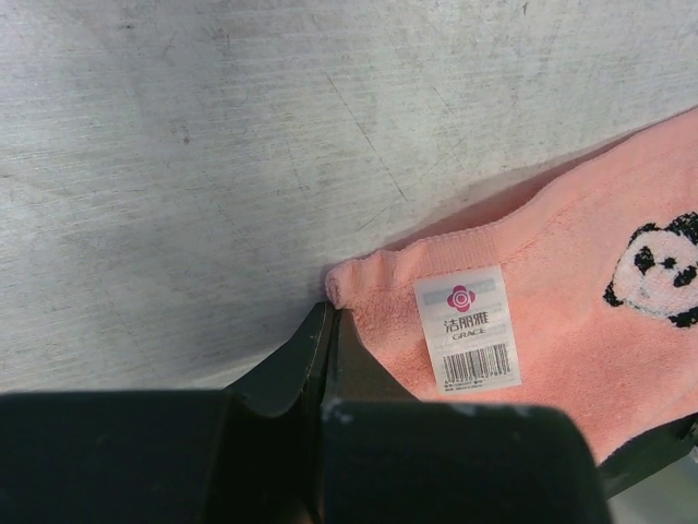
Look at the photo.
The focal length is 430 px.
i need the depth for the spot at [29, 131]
9.4 cm

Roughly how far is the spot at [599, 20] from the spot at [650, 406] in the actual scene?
19.1 cm

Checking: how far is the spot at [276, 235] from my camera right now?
13.1 cm

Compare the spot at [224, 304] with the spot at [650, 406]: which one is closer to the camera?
the spot at [224, 304]

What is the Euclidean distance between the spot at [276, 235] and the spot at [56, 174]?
5.8 cm

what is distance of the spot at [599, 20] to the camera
14.0 cm

